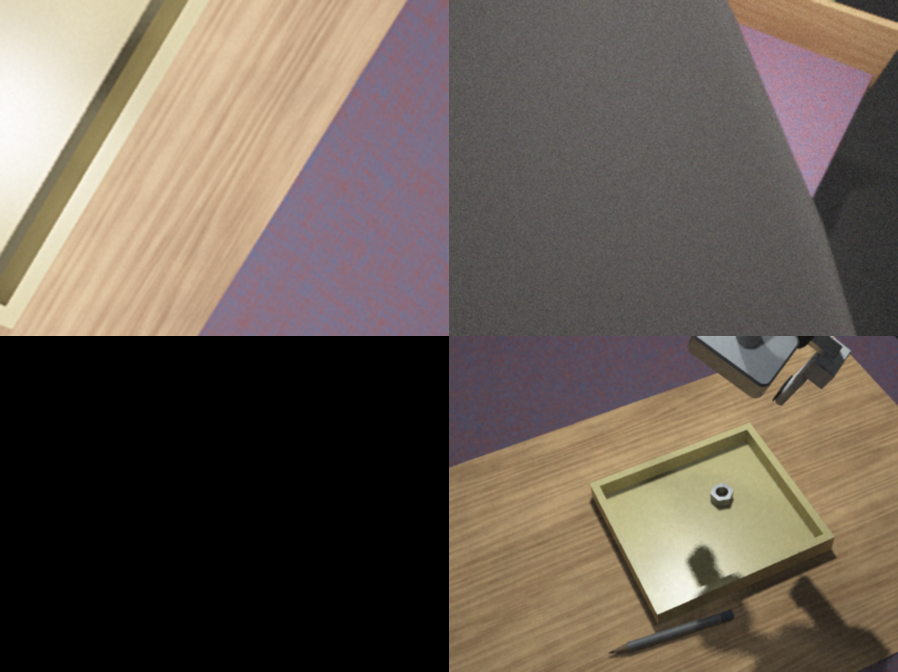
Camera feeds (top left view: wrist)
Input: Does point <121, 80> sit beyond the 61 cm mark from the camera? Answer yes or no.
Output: No
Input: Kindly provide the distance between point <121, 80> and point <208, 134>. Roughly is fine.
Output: 5 cm
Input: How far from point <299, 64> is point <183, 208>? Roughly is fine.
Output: 8 cm
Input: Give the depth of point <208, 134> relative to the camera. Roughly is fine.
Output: 31 cm
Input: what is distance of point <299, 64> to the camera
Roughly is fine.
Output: 32 cm
